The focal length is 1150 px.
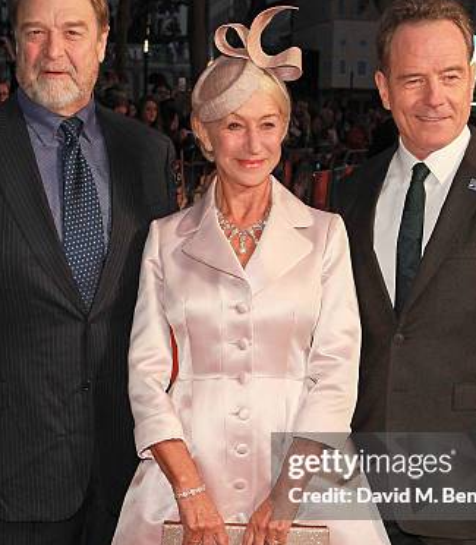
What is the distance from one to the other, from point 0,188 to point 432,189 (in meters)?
1.09

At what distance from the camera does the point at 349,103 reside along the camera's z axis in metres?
40.2

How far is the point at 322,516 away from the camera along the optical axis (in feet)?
8.70

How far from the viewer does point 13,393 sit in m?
2.96

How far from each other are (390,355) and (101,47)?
3.64 ft

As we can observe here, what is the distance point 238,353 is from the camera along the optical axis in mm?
2674

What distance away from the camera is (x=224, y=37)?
2750mm

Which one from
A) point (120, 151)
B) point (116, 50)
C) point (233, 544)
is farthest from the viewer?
point (116, 50)

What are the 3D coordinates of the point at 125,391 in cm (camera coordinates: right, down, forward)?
(-30, 31, 301)

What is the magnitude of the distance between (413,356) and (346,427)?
10.6 inches

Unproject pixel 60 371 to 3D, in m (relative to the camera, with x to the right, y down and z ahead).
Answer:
(-0.45, 0.25, 2.94)

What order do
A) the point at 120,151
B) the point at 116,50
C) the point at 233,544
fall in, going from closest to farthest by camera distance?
the point at 233,544
the point at 120,151
the point at 116,50

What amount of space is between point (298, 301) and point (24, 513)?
3.11 ft

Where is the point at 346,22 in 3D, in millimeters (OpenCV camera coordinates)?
(5685, -13074, 60989)

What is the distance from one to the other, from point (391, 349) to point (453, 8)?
0.83 m

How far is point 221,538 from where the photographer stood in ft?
8.59

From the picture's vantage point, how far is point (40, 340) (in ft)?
9.60

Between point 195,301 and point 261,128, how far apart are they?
43 cm

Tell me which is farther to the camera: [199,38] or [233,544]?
[199,38]

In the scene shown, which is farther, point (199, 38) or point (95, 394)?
point (199, 38)

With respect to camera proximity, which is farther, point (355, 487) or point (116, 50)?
point (116, 50)

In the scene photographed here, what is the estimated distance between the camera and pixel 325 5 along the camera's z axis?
205 ft

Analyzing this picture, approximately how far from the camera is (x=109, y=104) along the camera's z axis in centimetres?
1315
